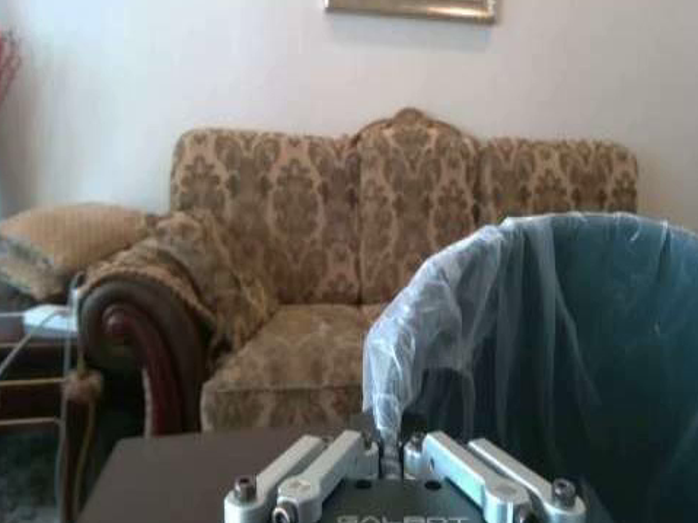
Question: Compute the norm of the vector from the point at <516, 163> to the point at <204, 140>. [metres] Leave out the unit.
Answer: 1.4

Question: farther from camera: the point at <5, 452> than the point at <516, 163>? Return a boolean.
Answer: false

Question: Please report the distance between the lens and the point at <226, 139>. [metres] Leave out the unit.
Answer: 2.0

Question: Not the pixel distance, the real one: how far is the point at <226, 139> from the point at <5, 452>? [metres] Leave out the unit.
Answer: 1.2

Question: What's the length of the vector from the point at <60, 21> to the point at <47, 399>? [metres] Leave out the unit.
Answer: 1.3

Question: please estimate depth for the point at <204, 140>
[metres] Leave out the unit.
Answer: 1.9

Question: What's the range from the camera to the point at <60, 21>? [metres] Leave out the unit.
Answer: 2.1

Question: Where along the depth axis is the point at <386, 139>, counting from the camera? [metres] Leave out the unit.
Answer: 2.1

